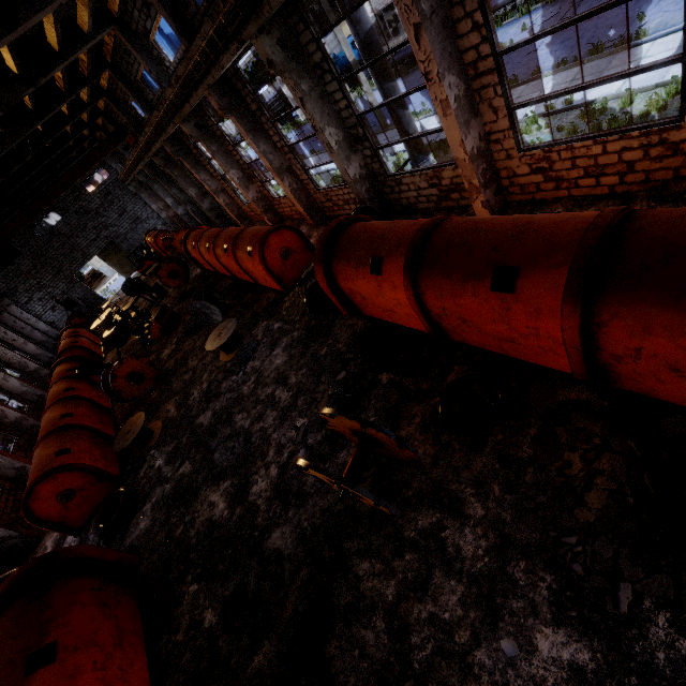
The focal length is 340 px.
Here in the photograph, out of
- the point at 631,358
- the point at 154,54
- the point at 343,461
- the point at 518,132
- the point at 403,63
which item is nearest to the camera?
the point at 631,358

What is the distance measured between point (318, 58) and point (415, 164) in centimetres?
404

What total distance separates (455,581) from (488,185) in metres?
8.52

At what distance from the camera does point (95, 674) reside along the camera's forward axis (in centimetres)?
597

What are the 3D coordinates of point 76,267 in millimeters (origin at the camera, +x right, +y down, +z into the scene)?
(-28053, -7959, 36125)

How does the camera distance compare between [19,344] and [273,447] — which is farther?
[19,344]

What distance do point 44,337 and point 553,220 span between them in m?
41.5

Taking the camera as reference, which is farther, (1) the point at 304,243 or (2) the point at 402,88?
(2) the point at 402,88

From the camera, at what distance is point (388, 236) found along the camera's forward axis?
7.47m

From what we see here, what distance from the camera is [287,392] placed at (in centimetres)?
972

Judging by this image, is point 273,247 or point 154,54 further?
point 154,54

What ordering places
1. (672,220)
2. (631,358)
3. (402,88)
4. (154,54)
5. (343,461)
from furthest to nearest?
(402,88), (154,54), (343,461), (631,358), (672,220)

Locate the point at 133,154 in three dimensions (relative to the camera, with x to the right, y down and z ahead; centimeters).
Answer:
(-1542, -1384, 2523)

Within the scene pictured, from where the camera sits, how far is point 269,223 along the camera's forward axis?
1952 cm

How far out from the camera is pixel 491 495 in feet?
17.4

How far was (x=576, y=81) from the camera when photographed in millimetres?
12031

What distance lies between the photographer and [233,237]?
49.8 feet

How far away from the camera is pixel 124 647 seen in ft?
22.1

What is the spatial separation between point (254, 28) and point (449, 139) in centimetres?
579

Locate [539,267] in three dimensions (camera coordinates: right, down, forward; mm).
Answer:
(2784, -1070, 4855)

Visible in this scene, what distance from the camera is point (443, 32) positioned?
672cm

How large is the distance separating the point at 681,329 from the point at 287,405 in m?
7.89

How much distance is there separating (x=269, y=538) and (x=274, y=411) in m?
3.27
